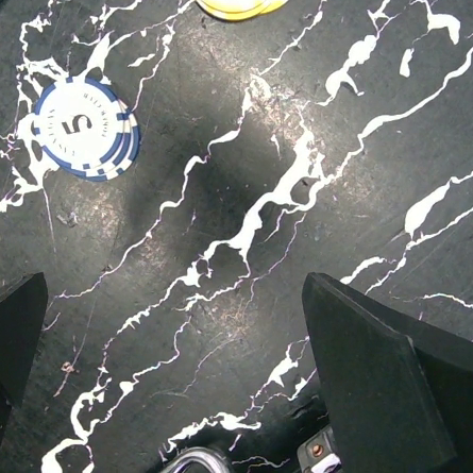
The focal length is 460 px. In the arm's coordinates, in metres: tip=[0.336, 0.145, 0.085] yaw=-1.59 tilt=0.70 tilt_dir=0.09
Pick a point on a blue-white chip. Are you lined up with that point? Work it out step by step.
Blue-white chip: pixel (80, 114)
Where the gripper would land if it went straight down: (186, 236)
Gap right in the image ≈ -0.046 m
Gap up in the image ≈ 0.056 m
Image right, in the arm's axes = (cos(yaw), sin(yaw)) = (cos(-1.59), sin(-1.59)) = (-0.019, -1.000)
Image up, in the arm's axes = (-sin(yaw), cos(yaw)) = (1.000, -0.019)
Move = gap right * image right + gap up * image up = -0.046 * (-0.019, -1.000) + 0.056 * (1.000, -0.019) = (0.057, 0.045) m
Target = tip + move = (0.336, 0.145) + (0.057, 0.045) = (0.393, 0.190) m
Length of the move = sqrt(0.057^2 + 0.045^2) = 0.073 m
Lined up (within 0.02 m)? 0.073 >= 0.02, so no
